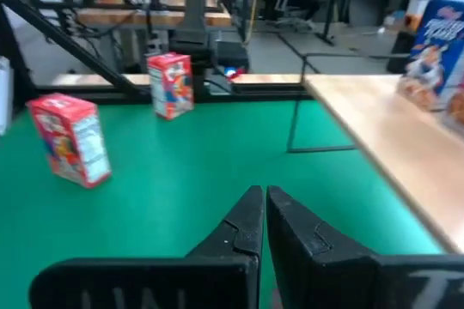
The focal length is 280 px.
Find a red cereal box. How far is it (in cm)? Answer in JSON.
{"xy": [64, 115], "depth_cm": 34.6}
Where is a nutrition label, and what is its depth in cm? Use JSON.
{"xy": [88, 138], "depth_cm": 38.0}
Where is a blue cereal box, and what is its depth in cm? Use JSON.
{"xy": [457, 20], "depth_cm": 30.9}
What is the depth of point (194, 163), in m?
0.476
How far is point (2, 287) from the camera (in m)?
0.289
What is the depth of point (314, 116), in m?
0.641
